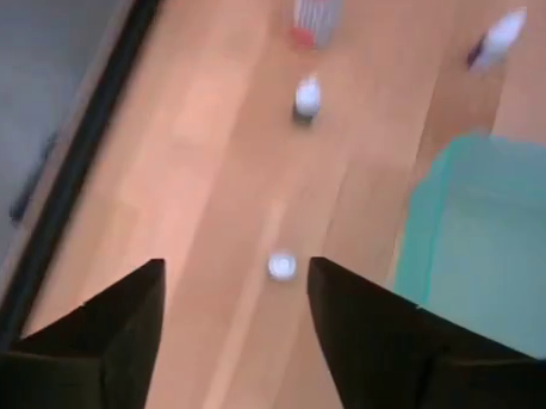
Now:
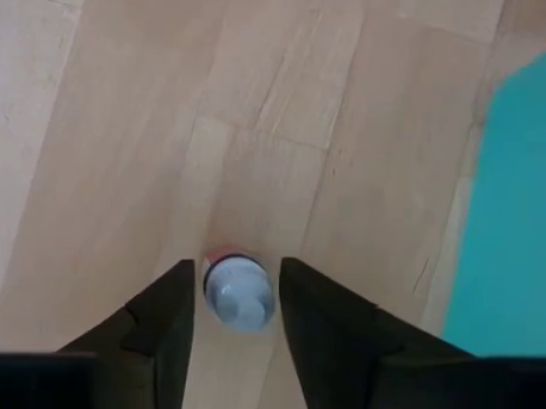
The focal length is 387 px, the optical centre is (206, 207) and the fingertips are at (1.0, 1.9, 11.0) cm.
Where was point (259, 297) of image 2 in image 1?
[293, 270]
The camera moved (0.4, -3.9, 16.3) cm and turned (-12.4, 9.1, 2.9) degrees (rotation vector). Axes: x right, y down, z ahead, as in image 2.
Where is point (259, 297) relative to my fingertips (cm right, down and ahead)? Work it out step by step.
Match in image 1: (293, 270)
Lens distortion: small
Without the rotation = (293, 270) rotated by (12.4, -9.1, -2.9) degrees = (230, 182)
Shift in y = 182 - 297 = -115 px
Pixels from centre = 182 - 207 = -25 px
Depth = (focal length × move down - pixels from centre × move ahead) / shift = (387 × (-3.9) - (-25) × 16.3) / (-115) = (-1509.3 - (-407.5)) / (-115) = -1101.8 / (-115) = 9.6 cm
Right of the camera = (x - centre x) × depth / focal length = (259 - 206) × 9.6 / 387 = 1.3 cm
Down from the camera = (y - centre y) × depth / focal length = (297 - 207) × 9.6 / 387 = 2.2 cm
Offset = (right, down, depth) - fingertips = (1.3, 2.2, 9.6) - (1.0, 1.9, 11.0) = (0.3, 0.3, -1.4) cm
If I closed now, would that point be between the fingertips? yes
